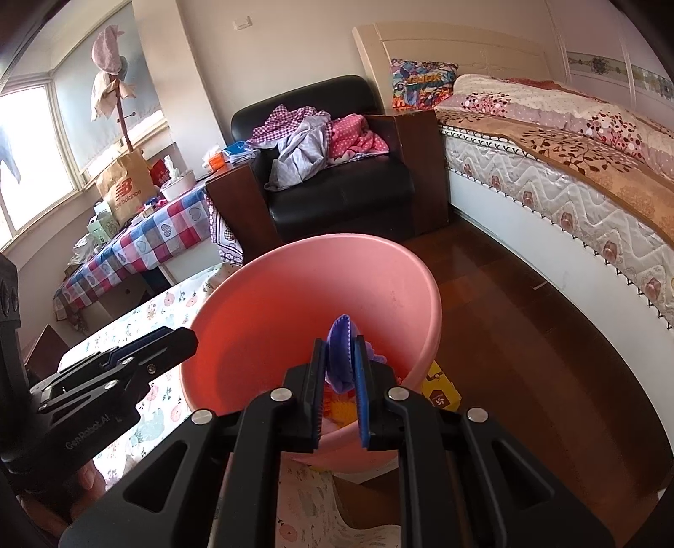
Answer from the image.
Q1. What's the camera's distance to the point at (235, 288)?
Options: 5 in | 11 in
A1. 11 in

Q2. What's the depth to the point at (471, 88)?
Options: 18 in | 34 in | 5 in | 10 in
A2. 34 in

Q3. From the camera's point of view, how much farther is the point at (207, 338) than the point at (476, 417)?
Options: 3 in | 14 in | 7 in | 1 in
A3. 7 in

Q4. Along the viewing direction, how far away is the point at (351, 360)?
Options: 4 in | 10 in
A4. 4 in

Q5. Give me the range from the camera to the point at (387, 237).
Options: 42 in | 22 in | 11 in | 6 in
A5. 42 in

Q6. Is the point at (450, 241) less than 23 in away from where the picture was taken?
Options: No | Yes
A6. No

